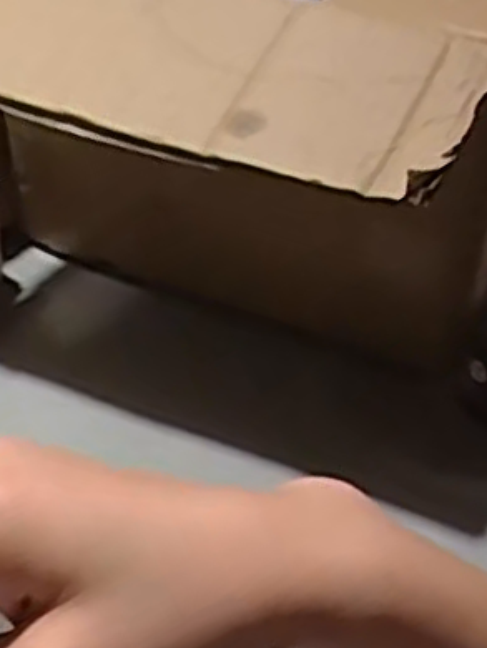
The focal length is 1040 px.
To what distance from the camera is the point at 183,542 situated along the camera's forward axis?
0.25 meters

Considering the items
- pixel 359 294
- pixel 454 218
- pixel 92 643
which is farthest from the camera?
pixel 359 294

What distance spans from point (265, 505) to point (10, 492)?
0.218ft

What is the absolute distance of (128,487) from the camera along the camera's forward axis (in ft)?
0.85

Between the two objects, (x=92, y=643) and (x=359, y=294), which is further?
(x=359, y=294)

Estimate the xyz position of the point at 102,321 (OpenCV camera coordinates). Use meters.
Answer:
(-0.081, -0.001, 0.618)

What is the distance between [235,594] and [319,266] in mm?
369

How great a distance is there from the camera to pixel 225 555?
25.2 centimetres

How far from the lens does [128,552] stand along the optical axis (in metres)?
0.24

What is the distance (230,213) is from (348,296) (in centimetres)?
8.7

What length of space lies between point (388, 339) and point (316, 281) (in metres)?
0.06

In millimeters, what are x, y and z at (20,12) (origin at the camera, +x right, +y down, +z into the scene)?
(-107, -151, 535)

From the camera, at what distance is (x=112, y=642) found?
23.7cm

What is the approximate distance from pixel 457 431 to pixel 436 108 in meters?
0.17

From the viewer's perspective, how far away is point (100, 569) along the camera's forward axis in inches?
9.47

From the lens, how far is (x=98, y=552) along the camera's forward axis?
241mm

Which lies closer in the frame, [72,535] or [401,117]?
[72,535]

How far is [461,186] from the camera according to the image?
524 mm

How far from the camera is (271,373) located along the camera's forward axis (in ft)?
1.90

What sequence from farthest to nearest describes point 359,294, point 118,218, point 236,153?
1. point 118,218
2. point 359,294
3. point 236,153

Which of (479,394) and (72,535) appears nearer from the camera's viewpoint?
(72,535)

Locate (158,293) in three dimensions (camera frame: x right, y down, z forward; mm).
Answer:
(-51, -18, 644)
